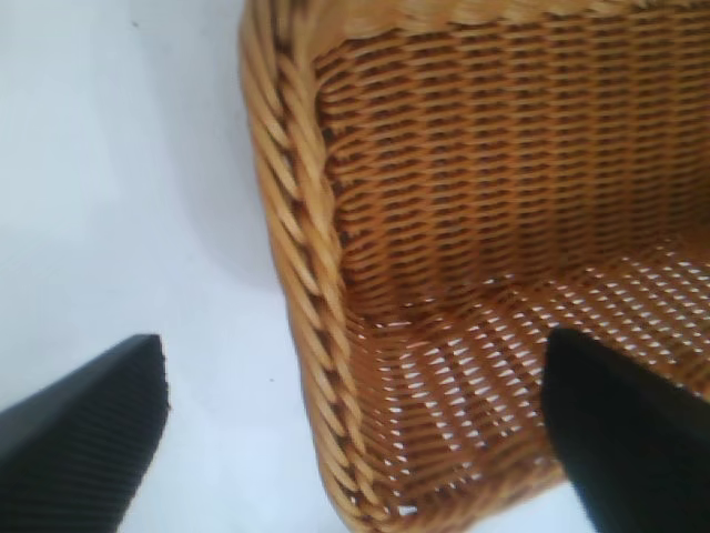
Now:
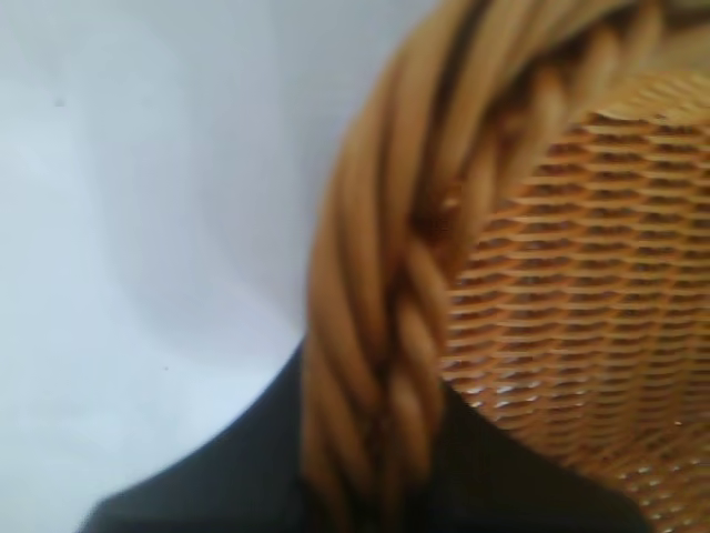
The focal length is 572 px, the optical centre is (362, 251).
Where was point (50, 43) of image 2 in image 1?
out of view
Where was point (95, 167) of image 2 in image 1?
[168, 71]
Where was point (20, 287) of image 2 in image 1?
[97, 167]
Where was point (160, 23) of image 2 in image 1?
out of view
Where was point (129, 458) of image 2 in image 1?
[166, 329]
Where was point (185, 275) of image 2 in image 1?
[228, 171]
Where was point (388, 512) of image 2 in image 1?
on the gripper
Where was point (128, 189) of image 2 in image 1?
[191, 92]
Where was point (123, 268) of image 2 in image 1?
[180, 159]
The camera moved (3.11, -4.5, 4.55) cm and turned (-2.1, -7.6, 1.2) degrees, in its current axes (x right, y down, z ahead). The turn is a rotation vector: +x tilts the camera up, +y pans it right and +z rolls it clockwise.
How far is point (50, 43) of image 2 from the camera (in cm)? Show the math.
Match in image 1: out of view, so can't triangulate
Depth ≈ 14.4 cm
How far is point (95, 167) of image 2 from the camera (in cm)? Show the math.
Match in image 1: (168, 71)
Lens distortion: small
Corrected for the turn = (168, 71) rotated by (2.1, 7.6, -1.2) degrees = (244, 58)
Shift in x = 244 - 95 = 149 px
Pixels from centre = 244 - 362 = -118 px
Depth = (focal length * move right - pixels from centre * move ahead) / shift = (572 * 3.11 - (-118) * 4.55) / 149 = (1778.92 - (-536.9)) / 149 = 2315.82 / 149 = 15.5 cm
